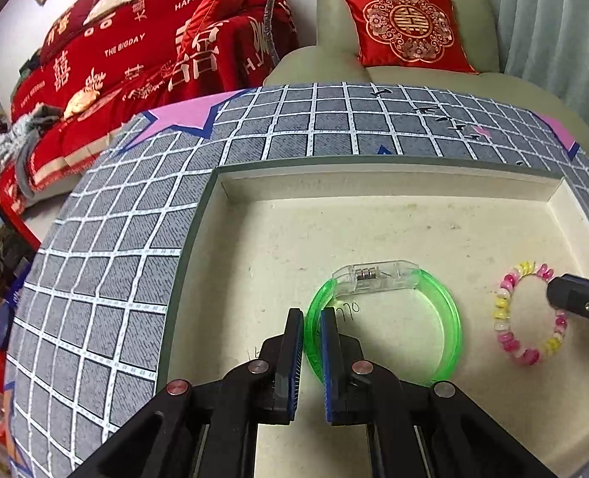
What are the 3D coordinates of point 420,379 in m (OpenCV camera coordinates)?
(0.061, 0.069, 0.104)

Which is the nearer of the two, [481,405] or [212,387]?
[212,387]

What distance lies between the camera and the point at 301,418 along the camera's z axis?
0.102 meters

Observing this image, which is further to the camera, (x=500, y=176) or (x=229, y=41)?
(x=229, y=41)

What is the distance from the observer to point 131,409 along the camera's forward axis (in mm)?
110

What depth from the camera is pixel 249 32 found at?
23.07 inches

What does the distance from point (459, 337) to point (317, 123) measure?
22.7 centimetres

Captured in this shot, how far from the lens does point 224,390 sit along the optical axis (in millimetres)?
62

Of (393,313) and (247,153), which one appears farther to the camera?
(247,153)

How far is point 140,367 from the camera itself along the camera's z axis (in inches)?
4.97

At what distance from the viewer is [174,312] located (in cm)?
11.2

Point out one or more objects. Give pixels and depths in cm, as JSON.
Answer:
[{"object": "shallow cream tray", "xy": [396, 179], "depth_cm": 16.4}, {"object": "round table", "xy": [111, 256], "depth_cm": 18.2}]

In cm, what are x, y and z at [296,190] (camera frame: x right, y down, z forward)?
(0.1, -3.3, 17.7)

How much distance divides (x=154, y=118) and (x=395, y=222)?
37.6 centimetres

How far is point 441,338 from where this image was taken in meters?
0.114

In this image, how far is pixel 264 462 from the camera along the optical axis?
9.1 centimetres

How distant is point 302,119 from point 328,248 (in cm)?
16.4

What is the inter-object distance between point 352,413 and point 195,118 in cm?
34.8
